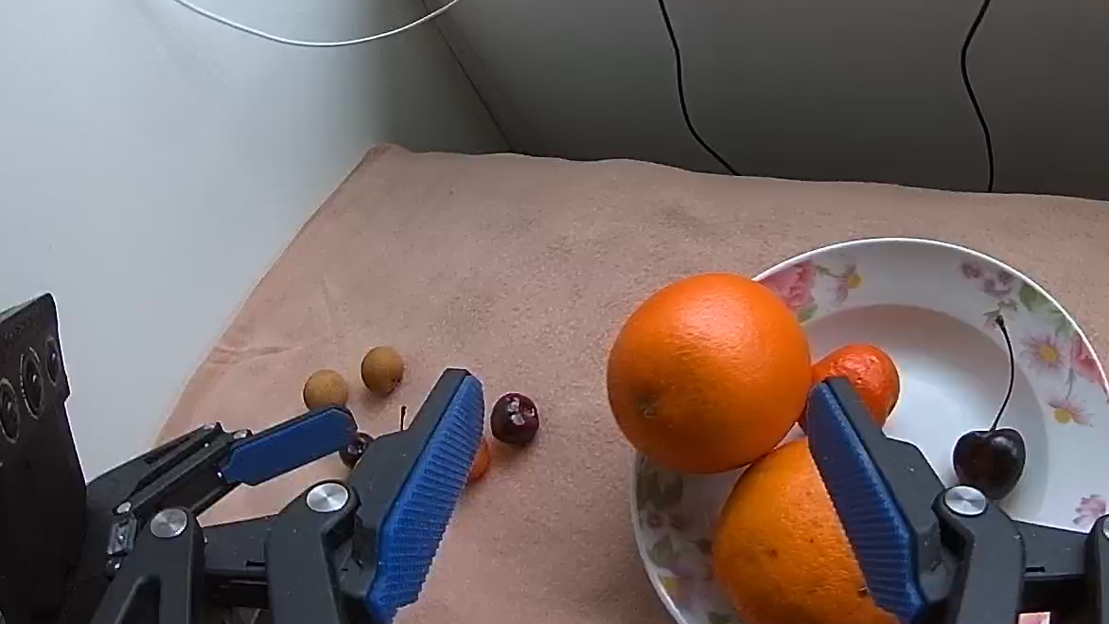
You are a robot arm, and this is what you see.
Is the big orange at column 707, row 376 too wide to be grasped by fingers that can open only to 3 cm?
(A) No
(B) Yes
(B)
Which way, up or down in the image, would the dark cherry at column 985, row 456 have to slide to end up at the glossy floral plate at column 927, row 303?
(A) down
(B) up
(B)
Toward which side of the frame must the glossy floral plate at column 927, row 303 be moved to get to the big orange at column 707, row 376? Choose left or right.
(A) right
(B) left
(B)
